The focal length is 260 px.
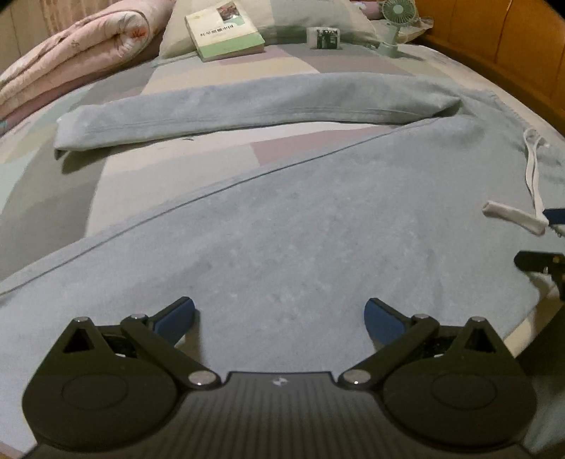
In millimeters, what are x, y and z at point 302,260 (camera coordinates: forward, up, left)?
(169, -14, -15)

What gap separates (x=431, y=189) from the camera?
207mm

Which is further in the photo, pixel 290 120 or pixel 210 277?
pixel 290 120

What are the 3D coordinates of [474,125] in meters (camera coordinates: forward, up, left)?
(0.254, 0.150, -0.259)

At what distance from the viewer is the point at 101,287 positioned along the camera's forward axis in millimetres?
157

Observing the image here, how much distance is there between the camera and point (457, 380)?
49 millimetres

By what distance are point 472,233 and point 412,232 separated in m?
0.061

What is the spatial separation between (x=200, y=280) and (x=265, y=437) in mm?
130

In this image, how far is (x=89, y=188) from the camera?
9.05 inches

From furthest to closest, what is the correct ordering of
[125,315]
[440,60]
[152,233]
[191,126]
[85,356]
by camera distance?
1. [440,60]
2. [191,126]
3. [152,233]
4. [125,315]
5. [85,356]

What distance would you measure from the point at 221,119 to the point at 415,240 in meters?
0.244

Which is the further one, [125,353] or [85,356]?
[125,353]

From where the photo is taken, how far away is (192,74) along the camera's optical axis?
1.490ft

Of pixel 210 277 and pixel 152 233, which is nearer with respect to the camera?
pixel 210 277

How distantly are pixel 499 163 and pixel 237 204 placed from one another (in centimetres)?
32.0

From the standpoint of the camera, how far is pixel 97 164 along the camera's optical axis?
10.11 inches

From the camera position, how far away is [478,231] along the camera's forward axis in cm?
17.7

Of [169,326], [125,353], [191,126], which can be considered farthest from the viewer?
[191,126]

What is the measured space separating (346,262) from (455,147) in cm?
22.1

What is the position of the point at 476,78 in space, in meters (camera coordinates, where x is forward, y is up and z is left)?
(0.541, 0.511, -0.633)

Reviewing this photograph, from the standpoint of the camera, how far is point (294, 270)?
16.4 centimetres

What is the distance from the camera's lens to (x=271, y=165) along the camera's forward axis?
0.227 m

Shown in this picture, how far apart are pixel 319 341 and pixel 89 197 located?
10.00 inches
